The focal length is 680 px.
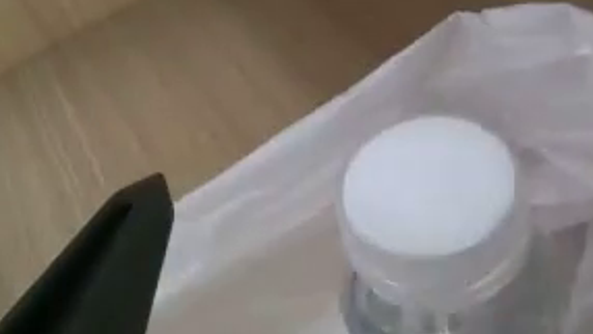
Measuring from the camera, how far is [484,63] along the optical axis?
0.278 m

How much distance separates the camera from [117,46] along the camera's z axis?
523mm

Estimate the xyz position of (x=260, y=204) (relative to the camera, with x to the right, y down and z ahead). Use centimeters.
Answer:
(-1.4, 1.6, 28.9)

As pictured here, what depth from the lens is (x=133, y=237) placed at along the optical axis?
0.368 feet

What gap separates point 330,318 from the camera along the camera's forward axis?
1.027 ft

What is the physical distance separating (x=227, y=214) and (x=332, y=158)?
0.164 feet

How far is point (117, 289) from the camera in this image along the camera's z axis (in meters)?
0.104

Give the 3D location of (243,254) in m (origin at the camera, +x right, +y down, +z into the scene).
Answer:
(-0.022, 0.038, 0.296)

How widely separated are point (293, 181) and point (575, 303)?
0.140 metres

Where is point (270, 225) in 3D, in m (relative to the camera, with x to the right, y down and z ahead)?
(-0.010, 0.025, 0.294)

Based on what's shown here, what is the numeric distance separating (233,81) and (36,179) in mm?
139

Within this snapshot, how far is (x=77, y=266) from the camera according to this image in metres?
0.101

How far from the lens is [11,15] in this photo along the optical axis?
52.9 cm

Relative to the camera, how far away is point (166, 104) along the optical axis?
1.534 feet

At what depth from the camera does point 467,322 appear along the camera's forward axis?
151mm
